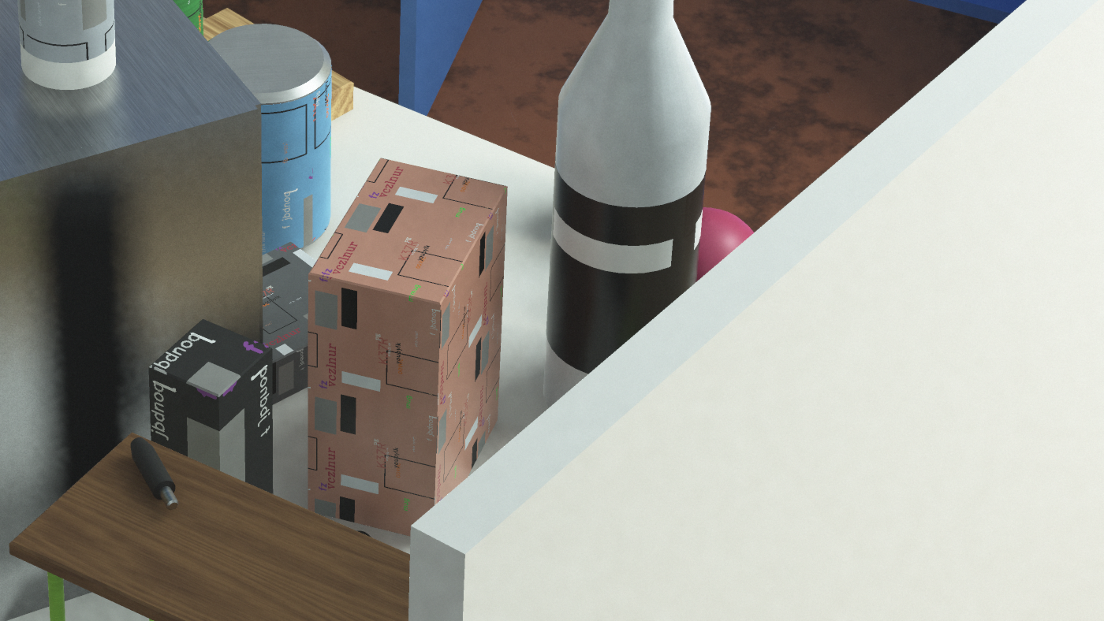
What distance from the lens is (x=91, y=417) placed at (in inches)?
69.08

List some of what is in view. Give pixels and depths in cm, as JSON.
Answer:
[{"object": "plug", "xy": [154, 472], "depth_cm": 157.3}]

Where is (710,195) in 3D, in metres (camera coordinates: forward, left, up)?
(3.182, -0.136, 0.099)

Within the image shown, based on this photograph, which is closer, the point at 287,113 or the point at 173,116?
the point at 173,116

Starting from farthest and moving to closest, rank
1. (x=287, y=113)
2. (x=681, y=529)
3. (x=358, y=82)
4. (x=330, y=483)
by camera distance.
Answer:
1. (x=358, y=82)
2. (x=287, y=113)
3. (x=330, y=483)
4. (x=681, y=529)

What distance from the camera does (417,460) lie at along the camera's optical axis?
1.83 m

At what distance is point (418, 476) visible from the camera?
6.024ft

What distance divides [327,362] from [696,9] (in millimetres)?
1643

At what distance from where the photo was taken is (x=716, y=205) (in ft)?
10.40

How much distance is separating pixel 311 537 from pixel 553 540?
44.4 cm

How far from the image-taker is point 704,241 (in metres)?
1.96

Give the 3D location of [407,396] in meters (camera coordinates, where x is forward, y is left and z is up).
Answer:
(1.807, 0.070, -0.042)

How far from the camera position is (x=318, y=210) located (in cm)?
203.5

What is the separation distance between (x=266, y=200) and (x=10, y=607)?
1.025 ft

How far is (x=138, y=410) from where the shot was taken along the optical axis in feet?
5.80

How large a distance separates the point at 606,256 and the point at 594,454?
0.73m

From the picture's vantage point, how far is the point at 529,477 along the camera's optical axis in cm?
111.0

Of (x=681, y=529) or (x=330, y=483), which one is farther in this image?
(x=330, y=483)
